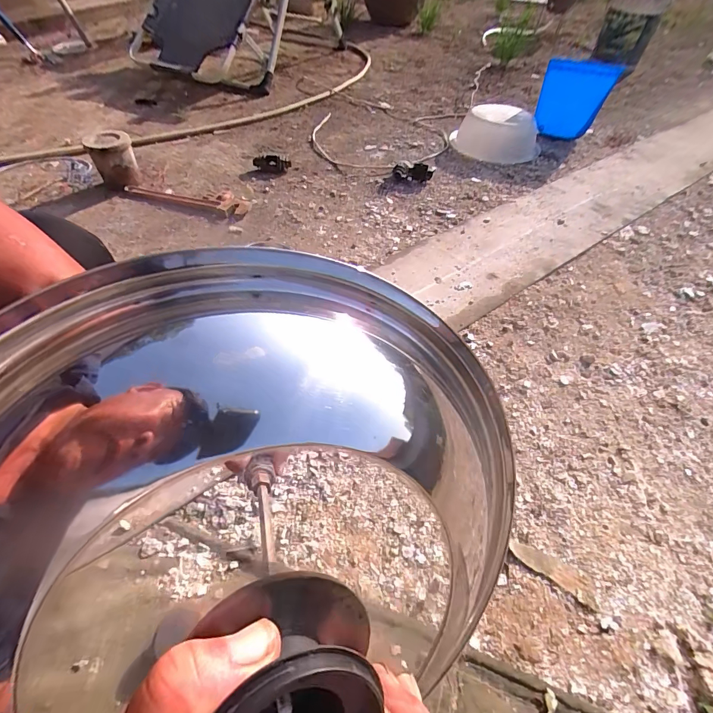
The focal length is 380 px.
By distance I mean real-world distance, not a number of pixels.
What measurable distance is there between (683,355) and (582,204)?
56.3cm

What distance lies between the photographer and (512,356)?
0.796m

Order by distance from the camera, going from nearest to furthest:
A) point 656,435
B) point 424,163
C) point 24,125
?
1. point 656,435
2. point 424,163
3. point 24,125

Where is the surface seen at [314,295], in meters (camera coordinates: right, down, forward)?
(-0.019, -0.028, 0.171)

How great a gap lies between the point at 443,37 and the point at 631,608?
2.496 metres

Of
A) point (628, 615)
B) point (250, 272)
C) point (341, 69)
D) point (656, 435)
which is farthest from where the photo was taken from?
point (341, 69)

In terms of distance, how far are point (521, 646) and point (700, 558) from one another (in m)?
0.307

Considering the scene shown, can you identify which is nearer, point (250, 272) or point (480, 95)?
point (250, 272)

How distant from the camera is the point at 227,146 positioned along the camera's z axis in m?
1.555

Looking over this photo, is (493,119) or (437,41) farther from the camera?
(437,41)

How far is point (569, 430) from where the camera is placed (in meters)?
0.684

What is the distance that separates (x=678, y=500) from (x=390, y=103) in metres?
1.816

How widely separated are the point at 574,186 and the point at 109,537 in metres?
1.467

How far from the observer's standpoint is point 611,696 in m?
0.456

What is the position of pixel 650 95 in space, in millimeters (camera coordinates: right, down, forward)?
(1214, -1077, 1565)

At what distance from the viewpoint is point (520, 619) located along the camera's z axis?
1.661ft

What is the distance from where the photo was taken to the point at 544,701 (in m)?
0.447

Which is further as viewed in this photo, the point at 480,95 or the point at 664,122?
the point at 480,95

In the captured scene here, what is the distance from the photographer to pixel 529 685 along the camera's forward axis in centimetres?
45.8

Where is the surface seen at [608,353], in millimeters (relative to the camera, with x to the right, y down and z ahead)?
(523, -7, 788)

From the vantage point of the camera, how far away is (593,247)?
39.25 inches

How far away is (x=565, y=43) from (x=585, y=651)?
2397mm

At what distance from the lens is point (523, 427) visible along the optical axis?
2.257 ft
